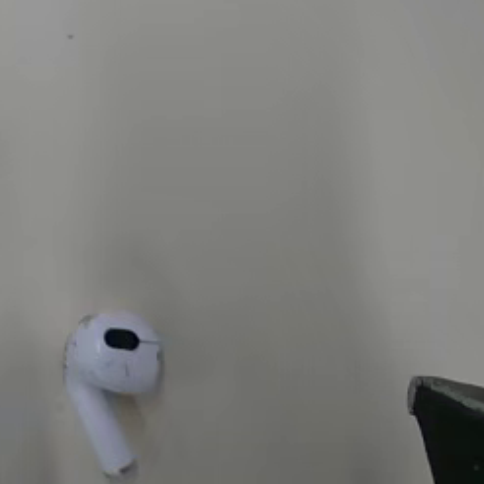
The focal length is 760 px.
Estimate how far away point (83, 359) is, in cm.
13.8
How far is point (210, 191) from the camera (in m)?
0.138
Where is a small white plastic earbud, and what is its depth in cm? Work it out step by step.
Position in the image: (112, 357)
Opposite edges: (112, 312), (112, 477)
Span in the image = 477 - 312 = 165 px
Physical span ~ 3.1 cm
Distance = focal length * physical span / span in the image = 760 * 3.1 / 165 = 14.3 cm
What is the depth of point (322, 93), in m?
0.139
